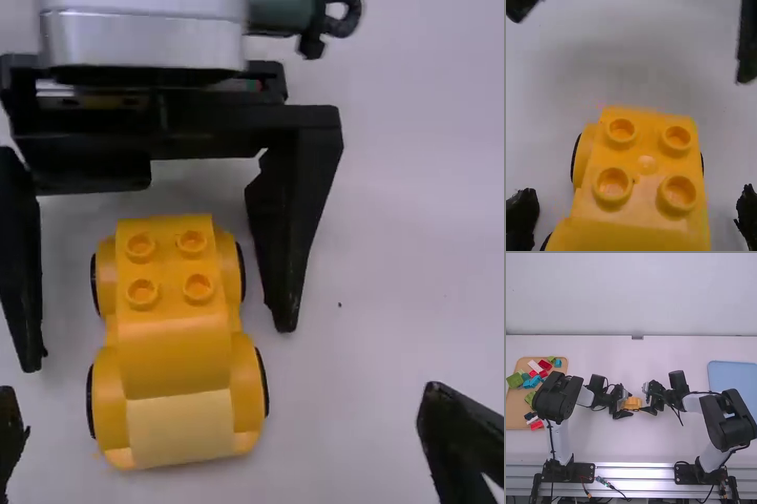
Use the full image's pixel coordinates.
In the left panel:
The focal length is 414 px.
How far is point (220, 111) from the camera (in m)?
0.143
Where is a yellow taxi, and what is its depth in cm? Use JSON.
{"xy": [172, 347], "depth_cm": 11.7}
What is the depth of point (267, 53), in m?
0.297
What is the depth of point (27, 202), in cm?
15.0
